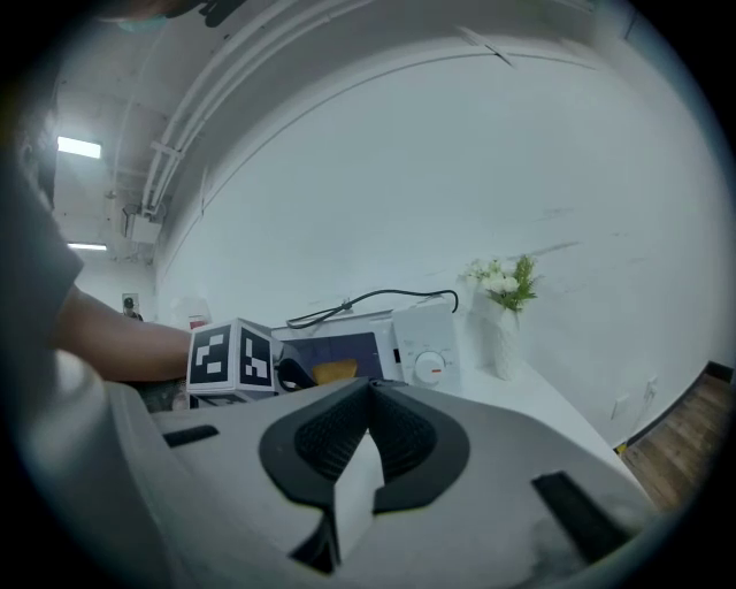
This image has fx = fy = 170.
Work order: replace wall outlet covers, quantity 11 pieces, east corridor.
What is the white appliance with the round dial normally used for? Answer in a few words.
Heating food
distance camera the point at 524,352
(in centimetres)
38.0 cm
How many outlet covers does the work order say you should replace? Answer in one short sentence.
The work order calls for 11 pieces.
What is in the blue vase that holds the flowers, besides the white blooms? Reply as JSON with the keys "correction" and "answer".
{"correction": "The vase is white, not blue.", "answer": "green foliage"}
From this vantage point, how far off is the point at 420,282 (centimetres)?
53.9 cm
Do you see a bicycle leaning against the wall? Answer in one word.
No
From where the camera stands, is the point at 324,299 or the microwave at 378,339 closer?
The microwave at 378,339
